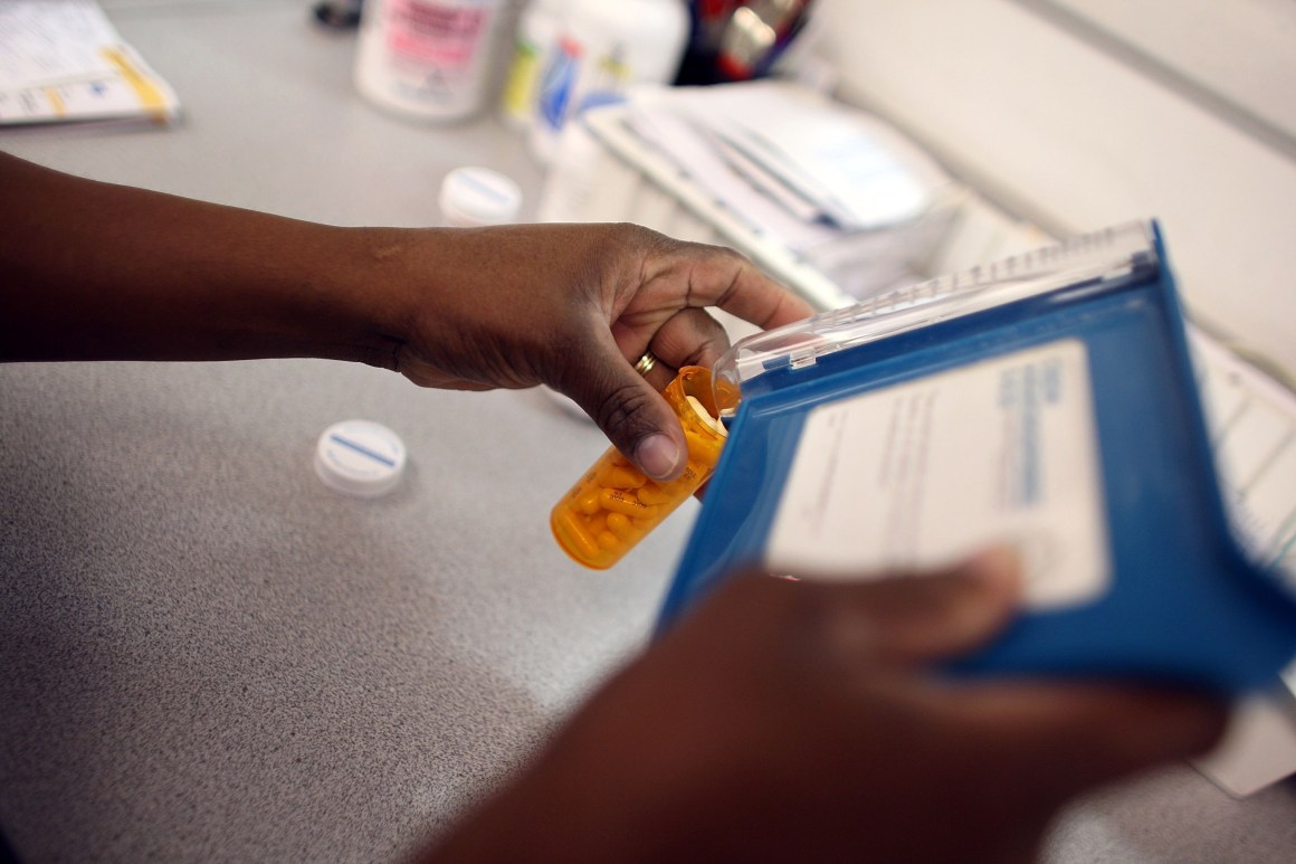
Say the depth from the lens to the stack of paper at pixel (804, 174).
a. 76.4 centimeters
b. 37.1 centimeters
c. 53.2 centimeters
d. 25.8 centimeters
c
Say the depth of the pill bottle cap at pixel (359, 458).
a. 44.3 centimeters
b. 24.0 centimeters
a
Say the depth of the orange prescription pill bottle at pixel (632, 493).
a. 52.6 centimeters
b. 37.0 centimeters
b
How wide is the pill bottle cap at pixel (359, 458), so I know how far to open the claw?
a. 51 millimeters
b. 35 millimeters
b
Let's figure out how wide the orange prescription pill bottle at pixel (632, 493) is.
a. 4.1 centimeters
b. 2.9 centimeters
b
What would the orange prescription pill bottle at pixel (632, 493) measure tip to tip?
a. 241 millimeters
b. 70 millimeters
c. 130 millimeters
b
